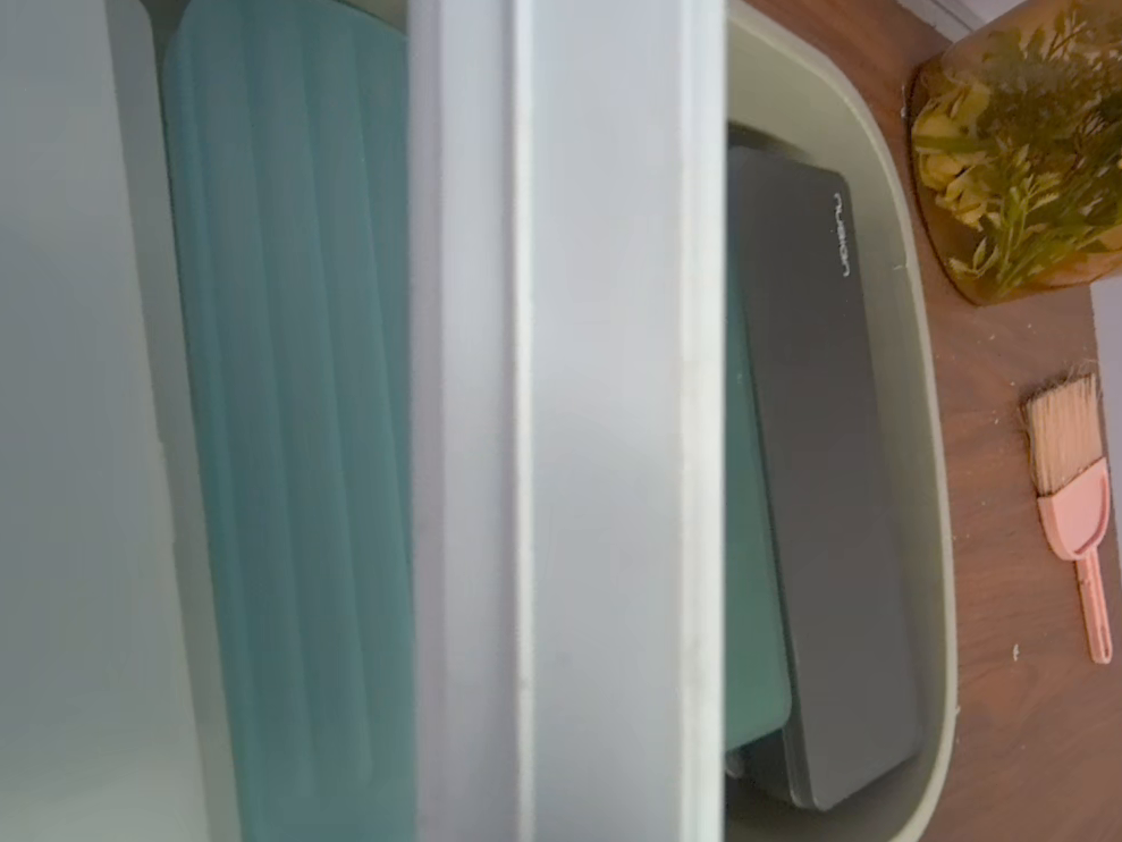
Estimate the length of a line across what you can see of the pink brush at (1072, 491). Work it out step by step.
Actual span ~ 19.4 cm
Edge pixels: (1059, 386), (1093, 660)
Span in the image = sqrt((1093 - 1059)**2 + (660 - 386)**2) = 276 px
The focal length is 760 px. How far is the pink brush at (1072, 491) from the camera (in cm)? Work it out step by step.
Depth = focal length * actual span / span in the image = 760 * 19.4 / 276 = 53.4 cm
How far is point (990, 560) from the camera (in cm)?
47.1
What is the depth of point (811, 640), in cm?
25.3
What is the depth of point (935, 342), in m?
0.447
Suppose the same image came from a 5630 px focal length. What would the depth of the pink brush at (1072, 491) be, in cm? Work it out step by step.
Depth = focal length * actual span / span in the image = 5630 * 19.4 / 276 = 395.7 cm
